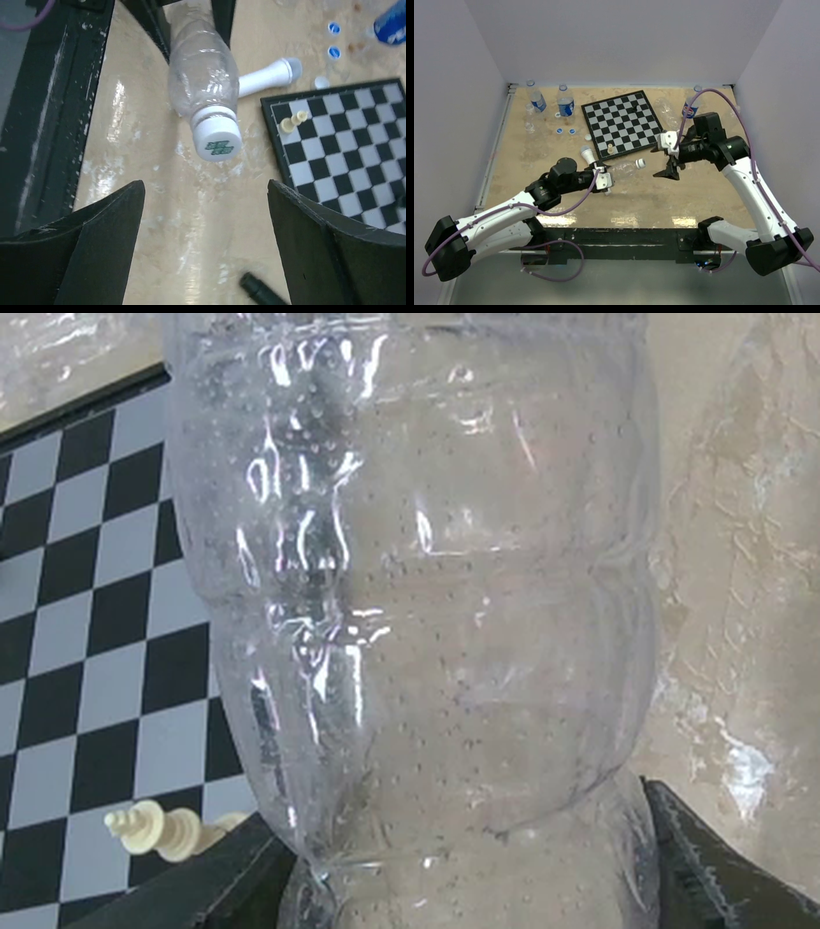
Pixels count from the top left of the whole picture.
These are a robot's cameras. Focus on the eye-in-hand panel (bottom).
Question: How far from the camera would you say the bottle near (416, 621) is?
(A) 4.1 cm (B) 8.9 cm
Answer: (B)

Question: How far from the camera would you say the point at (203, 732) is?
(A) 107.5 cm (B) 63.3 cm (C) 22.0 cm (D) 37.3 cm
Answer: (D)

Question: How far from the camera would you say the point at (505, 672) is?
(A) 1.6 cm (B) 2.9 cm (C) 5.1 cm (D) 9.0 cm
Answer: (D)

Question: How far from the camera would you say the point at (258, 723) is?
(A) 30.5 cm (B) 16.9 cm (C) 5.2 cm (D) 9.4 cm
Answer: (D)

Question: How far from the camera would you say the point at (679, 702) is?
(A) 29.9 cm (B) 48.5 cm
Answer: (A)

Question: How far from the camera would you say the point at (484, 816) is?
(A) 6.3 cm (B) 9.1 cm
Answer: (B)

